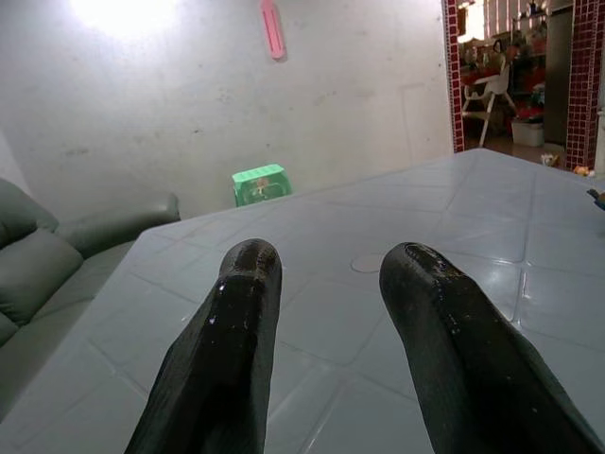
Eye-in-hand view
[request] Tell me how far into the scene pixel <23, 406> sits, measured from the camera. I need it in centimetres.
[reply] 38.1 centimeters
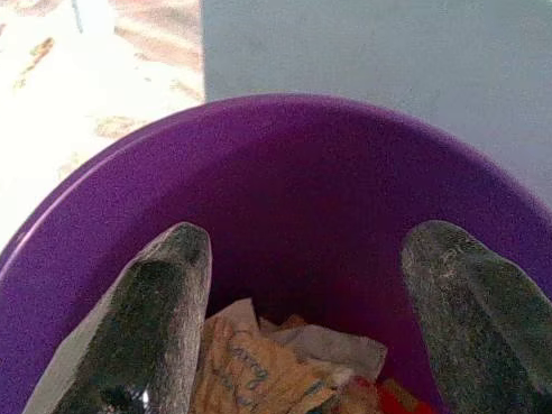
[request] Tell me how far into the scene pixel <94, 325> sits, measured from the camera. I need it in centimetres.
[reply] 6.5 centimeters
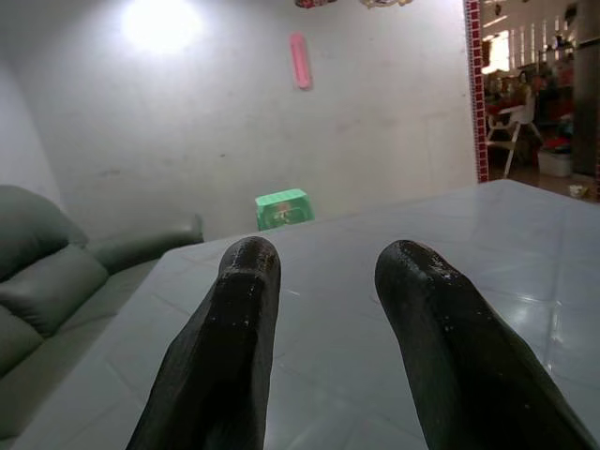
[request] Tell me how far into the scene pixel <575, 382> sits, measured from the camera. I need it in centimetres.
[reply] 29.5 centimeters
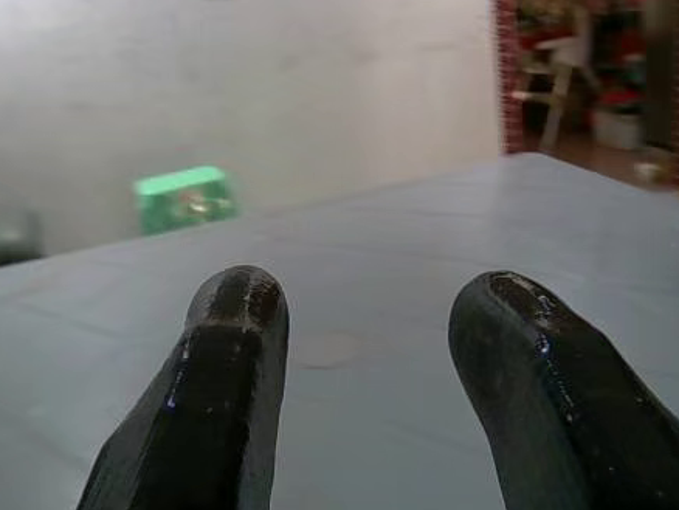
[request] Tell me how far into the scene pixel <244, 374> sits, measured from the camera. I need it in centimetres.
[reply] 6.9 centimeters
